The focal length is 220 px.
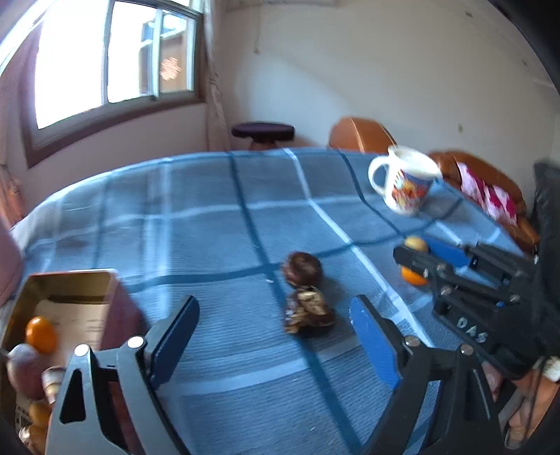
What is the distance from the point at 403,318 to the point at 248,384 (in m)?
0.147

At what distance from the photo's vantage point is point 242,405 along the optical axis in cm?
11.0

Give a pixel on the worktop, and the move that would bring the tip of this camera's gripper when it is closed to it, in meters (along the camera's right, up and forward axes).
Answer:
[209, 217], offset (-0.080, 0.062, 0.128)

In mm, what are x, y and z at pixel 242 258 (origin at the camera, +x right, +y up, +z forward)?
(-32, -19, 222)

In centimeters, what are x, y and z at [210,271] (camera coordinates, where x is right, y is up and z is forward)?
(-6.2, -3.2, 20.2)

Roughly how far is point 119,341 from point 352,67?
253.7cm

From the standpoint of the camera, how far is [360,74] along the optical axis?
62.94 inches

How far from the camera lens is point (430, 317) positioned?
16.4cm

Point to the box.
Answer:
[70, 280]

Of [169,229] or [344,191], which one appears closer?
[169,229]

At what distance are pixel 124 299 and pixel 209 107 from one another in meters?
2.314

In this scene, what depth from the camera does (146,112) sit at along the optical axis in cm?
110.9

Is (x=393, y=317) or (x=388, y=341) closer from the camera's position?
(x=388, y=341)

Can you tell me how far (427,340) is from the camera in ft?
0.462

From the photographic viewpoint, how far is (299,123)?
2.097 metres

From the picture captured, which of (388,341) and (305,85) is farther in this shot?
(305,85)

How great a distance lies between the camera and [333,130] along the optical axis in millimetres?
1712

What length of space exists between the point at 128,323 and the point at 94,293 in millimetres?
64

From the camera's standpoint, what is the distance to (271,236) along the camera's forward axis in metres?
0.252
